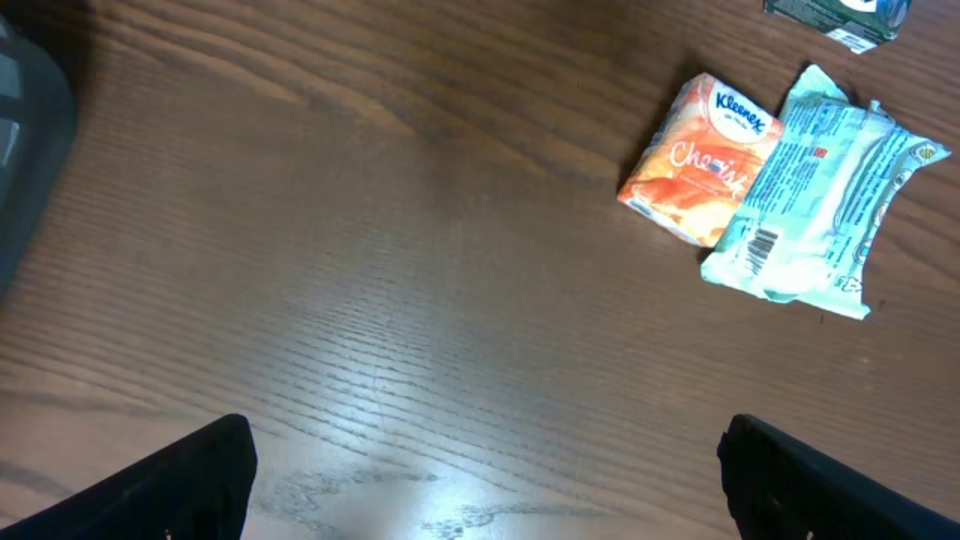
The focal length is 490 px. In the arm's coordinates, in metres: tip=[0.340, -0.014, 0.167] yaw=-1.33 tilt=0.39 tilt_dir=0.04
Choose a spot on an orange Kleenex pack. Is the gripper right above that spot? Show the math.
Orange Kleenex pack: pixel (708, 152)
Where the gripper would land: (454, 310)
Offset right in the image ≈ 0.125 m
Offset up in the image ≈ 0.084 m
Image right, in the arm's axes = (cos(yaw), sin(yaw)) = (cos(-1.33), sin(-1.33)) = (0.238, -0.971)
Image up, in the arm's axes = (-sin(yaw), cos(yaw)) = (0.971, 0.238)
Move = offset right × image right + offset up × image up = 0.125 × (0.238, -0.971) + 0.084 × (0.971, 0.238) = (0.111, -0.101) m
New position = tip + move = (0.340, -0.014) + (0.111, -0.101) = (0.451, -0.115) m
Length of the move = √(0.111² + (-0.101)²) = 0.150 m
Lined up (within 0.02 m)? 0.150 ≥ 0.02, so no
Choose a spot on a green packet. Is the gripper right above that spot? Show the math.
Green packet: pixel (788, 257)
Where the gripper would land: (454, 310)
Offset right in the image ≈ 0.171 m
Offset up in the image ≈ 0.032 m
Image right, in the arm's axes = (cos(yaw), sin(yaw)) = (cos(-1.33), sin(-1.33)) = (0.238, -0.971)
Image up, in the arm's axes = (-sin(yaw), cos(yaw)) = (0.971, 0.238)
Move = offset right × image right + offset up × image up = 0.171 × (0.238, -0.971) + 0.032 × (0.971, 0.238) = (0.072, -0.158) m
New position = tip + move = (0.340, -0.014) + (0.072, -0.158) = (0.412, -0.172) m
Length of the move = √(0.072² + (-0.158)²) = 0.174 m
Lined up (within 0.02 m)? 0.174 ≥ 0.02, so no
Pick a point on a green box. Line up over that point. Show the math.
Green box: pixel (861, 23)
Where the gripper would land: (454, 310)
Offset right in the image ≈ 0.207 m
Offset up in the image ≈ 0.152 m
Image right, in the arm's axes = (cos(yaw), sin(yaw)) = (cos(-1.33), sin(-1.33)) = (0.238, -0.971)
Image up, in the arm's axes = (-sin(yaw), cos(yaw)) = (0.971, 0.238)
Move = offset right × image right + offset up × image up = 0.207 × (0.238, -0.971) + 0.152 × (0.971, 0.238) = (0.197, -0.165) m
New position = tip + move = (0.340, -0.014) + (0.197, -0.165) = (0.537, -0.179) m
Length of the move = √(0.197² + (-0.165)²) = 0.257 m
Lined up already (within 0.02 m)? 0.257 ≥ 0.02, so no
